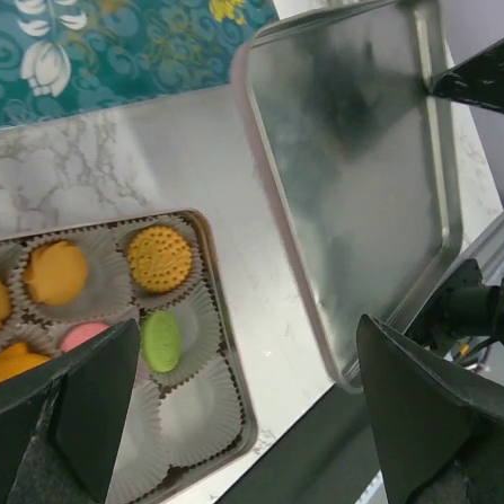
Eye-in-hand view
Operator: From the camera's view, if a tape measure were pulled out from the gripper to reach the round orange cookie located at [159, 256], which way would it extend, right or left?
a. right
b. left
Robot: b
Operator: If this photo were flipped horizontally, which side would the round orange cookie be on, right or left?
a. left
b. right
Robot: b
